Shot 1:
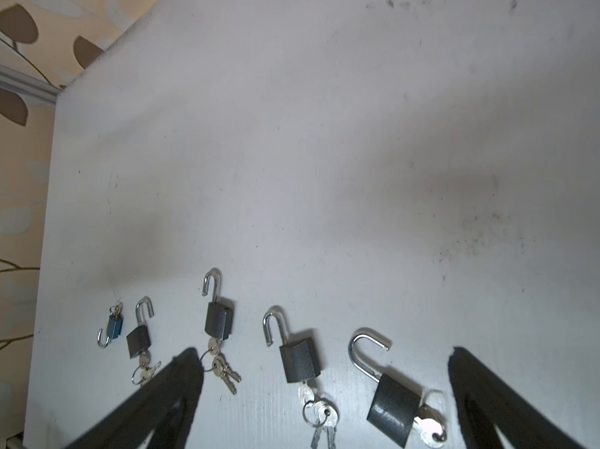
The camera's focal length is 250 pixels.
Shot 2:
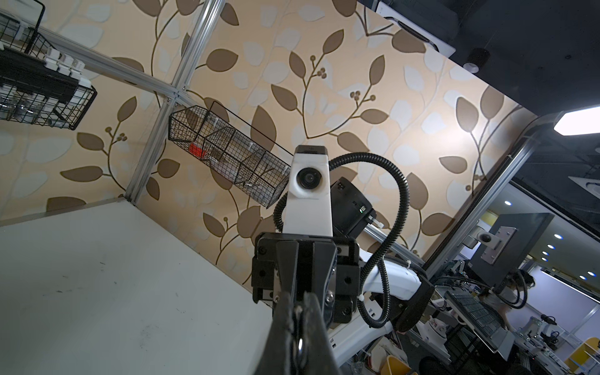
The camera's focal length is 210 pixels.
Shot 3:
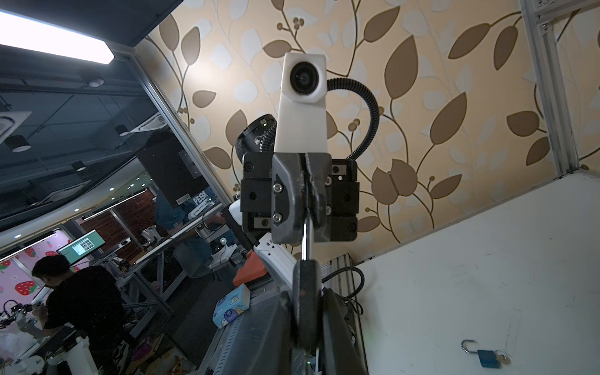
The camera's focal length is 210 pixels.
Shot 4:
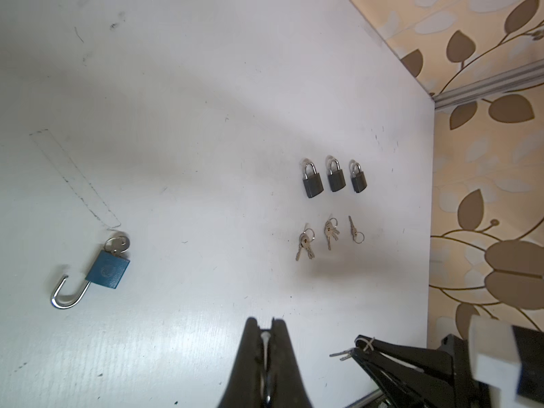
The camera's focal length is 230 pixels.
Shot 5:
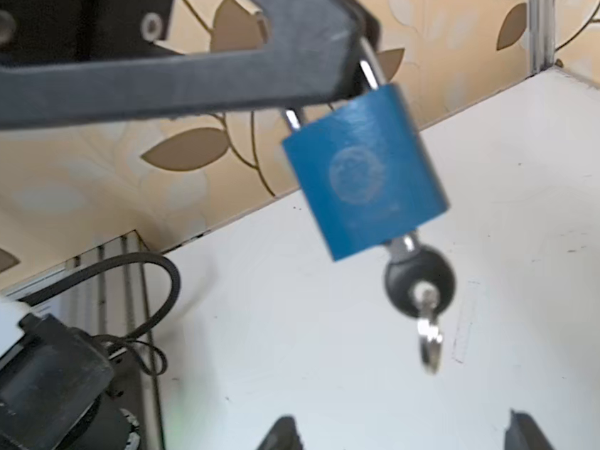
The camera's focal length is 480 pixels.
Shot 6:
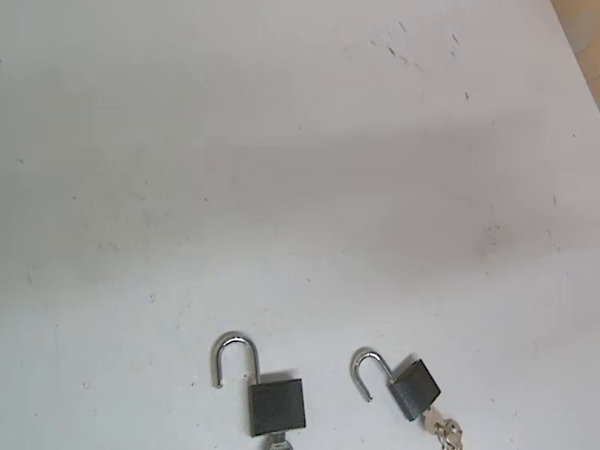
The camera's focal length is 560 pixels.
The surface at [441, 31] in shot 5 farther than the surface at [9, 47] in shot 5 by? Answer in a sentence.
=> Measured from the camera, the surface at [441, 31] in shot 5 sits behind the surface at [9, 47] in shot 5 by 62.7 centimeters.
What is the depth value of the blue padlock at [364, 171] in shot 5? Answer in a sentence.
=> Seen from the camera, the blue padlock at [364, 171] in shot 5 lies at a depth of 8.5 centimeters.
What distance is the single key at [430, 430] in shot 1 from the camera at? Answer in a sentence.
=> From where the picture was taken, the single key at [430, 430] in shot 1 is about 16.2 centimeters away.
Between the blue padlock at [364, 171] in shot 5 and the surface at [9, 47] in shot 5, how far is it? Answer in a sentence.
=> The direct distance between the surface at [9, 47] in shot 5 and the blue padlock at [364, 171] in shot 5 works out to 6.8 centimeters.
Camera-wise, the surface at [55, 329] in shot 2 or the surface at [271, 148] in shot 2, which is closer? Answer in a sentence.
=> In the depth comparison of the surface at [55, 329] in shot 2 and the surface at [271, 148] in shot 2, the closer one is the surface at [55, 329] in shot 2.
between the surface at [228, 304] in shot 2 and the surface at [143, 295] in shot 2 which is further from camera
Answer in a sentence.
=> Between the surface at [143, 295] in shot 2 and the surface at [228, 304] in shot 2, the one that lies farther from the camera is the surface at [228, 304] in shot 2.
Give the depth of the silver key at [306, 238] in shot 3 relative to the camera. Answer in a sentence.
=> From where the picture was taken, the silver key at [306, 238] in shot 3 is about 9.7 centimeters away.
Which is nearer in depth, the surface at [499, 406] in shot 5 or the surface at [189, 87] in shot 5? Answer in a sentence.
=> Depth-wise, of the surface at [499, 406] in shot 5 and the surface at [189, 87] in shot 5, the nearer is the surface at [189, 87] in shot 5.
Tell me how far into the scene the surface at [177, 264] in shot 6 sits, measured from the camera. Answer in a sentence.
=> From the lens, the surface at [177, 264] in shot 6 is about 37.6 centimeters away.
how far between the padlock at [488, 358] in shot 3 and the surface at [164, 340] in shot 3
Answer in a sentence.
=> The vector from the padlock at [488, 358] in shot 3 to the surface at [164, 340] in shot 3 has a length of 261.5 centimeters.
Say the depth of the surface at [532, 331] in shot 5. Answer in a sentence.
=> The range from the camera to the surface at [532, 331] in shot 5 is 43.1 centimeters.
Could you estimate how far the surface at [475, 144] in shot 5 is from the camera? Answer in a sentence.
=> The depth of the surface at [475, 144] in shot 5 is 65.8 centimeters.
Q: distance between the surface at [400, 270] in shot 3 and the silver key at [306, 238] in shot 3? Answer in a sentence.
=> A straight line from the surface at [400, 270] in shot 3 to the silver key at [306, 238] in shot 3 would be 64.7 centimeters long.
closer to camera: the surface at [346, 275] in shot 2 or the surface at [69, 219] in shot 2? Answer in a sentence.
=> Of the surface at [346, 275] in shot 2 and the surface at [69, 219] in shot 2, the lower depth value goes to the surface at [346, 275] in shot 2.
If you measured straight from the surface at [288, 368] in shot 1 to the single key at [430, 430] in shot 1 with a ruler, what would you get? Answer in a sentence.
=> The vector from the surface at [288, 368] in shot 1 to the single key at [430, 430] in shot 1 has a length of 11.1 centimeters.
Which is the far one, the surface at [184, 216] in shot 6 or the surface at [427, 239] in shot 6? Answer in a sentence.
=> Of the surface at [184, 216] in shot 6 and the surface at [427, 239] in shot 6, the camera is farther from the surface at [427, 239] in shot 6.
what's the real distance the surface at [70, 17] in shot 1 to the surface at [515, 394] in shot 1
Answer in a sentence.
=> A string stretched from the surface at [70, 17] in shot 1 to the surface at [515, 394] in shot 1 would measure 76.7 centimeters.
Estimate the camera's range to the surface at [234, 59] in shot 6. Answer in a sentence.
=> From where the picture was taken, the surface at [234, 59] in shot 6 is about 44.9 centimeters away.
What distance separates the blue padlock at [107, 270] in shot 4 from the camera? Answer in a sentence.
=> The blue padlock at [107, 270] in shot 4 appears at a camera distance of 19.3 centimeters.
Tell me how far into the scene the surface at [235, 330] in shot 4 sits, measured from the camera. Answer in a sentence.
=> In camera coordinates, the surface at [235, 330] in shot 4 has a depth of 27.7 centimeters.
